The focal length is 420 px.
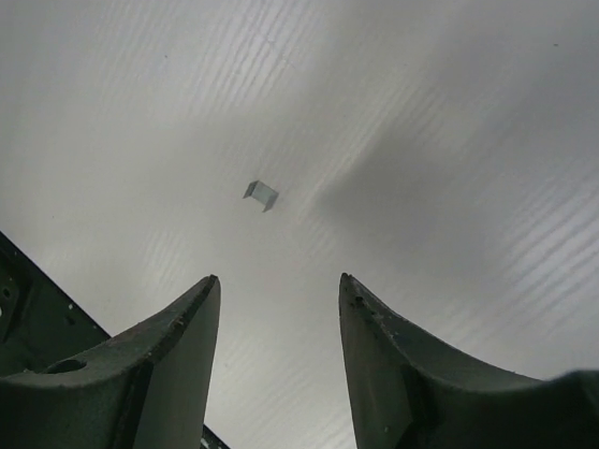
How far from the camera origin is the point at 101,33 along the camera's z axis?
21.7 centimetres

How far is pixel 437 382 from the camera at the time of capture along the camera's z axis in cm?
6.1

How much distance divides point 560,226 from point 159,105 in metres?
0.191

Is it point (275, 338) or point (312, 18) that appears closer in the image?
point (312, 18)

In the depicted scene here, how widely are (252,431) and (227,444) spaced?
25 mm

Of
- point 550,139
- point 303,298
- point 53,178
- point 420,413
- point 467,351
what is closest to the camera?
point 420,413

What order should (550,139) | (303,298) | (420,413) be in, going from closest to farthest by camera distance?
(420,413) < (550,139) < (303,298)

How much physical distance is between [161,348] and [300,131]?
13.0 cm

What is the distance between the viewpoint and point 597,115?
15.0 cm

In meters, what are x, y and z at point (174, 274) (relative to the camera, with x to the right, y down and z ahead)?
(-0.072, 0.029, 0.240)

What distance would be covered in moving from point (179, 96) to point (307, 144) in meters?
0.072

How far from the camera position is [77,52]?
22.5 centimetres

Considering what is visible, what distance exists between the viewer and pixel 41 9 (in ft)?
0.745

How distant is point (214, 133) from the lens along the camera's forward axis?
207 millimetres

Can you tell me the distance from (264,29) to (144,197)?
0.367ft

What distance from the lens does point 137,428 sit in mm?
65

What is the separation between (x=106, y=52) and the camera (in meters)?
0.218

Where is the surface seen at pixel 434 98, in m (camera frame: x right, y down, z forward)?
(0.053, -0.050, 0.167)

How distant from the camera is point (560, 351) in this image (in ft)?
0.572

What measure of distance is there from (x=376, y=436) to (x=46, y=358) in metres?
0.295

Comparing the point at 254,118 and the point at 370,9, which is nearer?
the point at 370,9

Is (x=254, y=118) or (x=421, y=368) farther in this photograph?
(x=254, y=118)

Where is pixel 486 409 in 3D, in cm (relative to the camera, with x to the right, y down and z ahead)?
(2.0, 2.0, 4.5)
